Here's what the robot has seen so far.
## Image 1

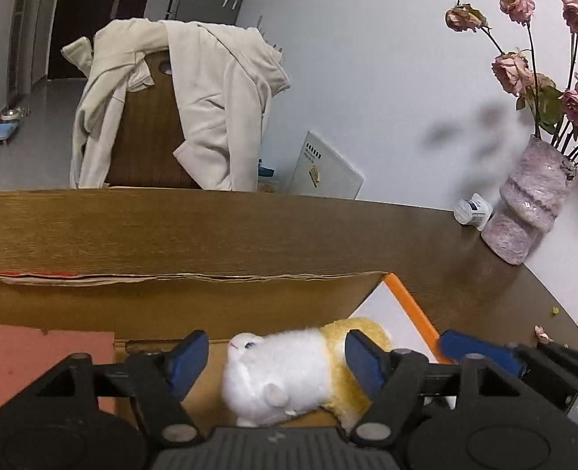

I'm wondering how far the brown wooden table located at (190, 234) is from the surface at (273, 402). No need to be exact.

206 millimetres

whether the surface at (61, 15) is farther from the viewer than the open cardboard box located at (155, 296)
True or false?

true

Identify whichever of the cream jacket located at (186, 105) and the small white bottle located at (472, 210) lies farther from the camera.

the cream jacket

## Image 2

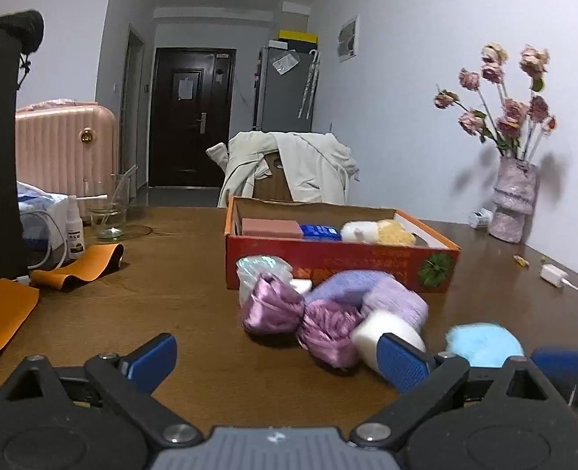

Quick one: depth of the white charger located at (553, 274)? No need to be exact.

520 millimetres

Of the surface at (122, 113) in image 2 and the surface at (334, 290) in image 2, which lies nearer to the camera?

the surface at (334, 290) in image 2

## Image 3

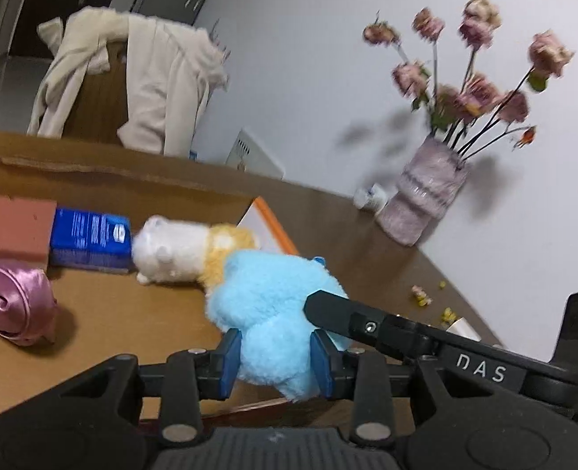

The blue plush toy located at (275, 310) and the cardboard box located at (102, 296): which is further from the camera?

the cardboard box

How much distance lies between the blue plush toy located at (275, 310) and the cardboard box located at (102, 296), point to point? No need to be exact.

164 millimetres

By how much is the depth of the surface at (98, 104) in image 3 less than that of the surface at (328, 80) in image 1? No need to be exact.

452 millimetres

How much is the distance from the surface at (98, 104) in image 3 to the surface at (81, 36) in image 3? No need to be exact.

215 millimetres

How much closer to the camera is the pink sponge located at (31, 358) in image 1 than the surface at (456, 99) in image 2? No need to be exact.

738 millimetres

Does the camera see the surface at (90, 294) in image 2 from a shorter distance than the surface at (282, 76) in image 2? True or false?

true

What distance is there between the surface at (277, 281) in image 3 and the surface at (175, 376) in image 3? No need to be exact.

87 millimetres

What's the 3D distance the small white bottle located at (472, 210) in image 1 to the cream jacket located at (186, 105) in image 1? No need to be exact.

695 millimetres

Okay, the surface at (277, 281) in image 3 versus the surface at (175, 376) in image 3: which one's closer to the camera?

the surface at (175, 376) in image 3

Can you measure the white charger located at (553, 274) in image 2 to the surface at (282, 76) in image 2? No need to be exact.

2949 millimetres

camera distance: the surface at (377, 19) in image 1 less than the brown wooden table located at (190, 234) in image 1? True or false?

false

